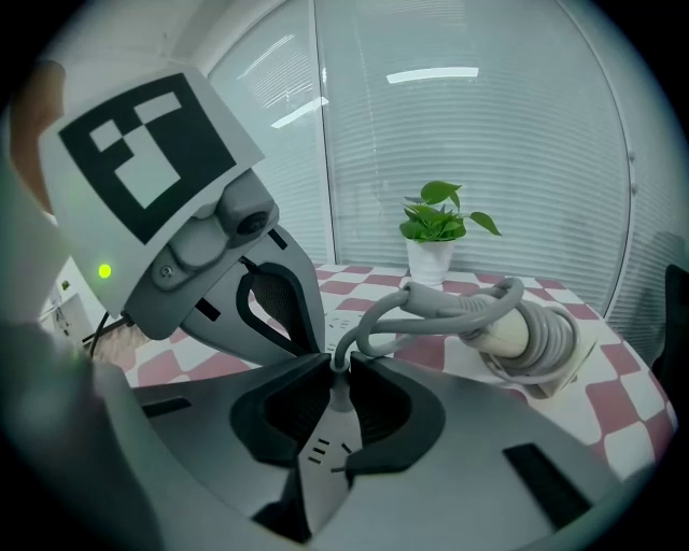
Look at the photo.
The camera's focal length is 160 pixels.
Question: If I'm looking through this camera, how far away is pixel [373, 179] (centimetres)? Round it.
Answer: 45 cm

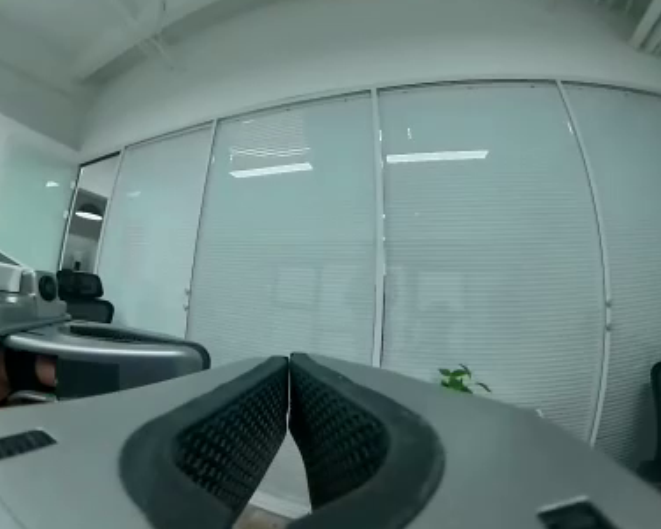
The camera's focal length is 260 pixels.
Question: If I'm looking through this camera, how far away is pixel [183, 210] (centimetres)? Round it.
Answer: 152 cm

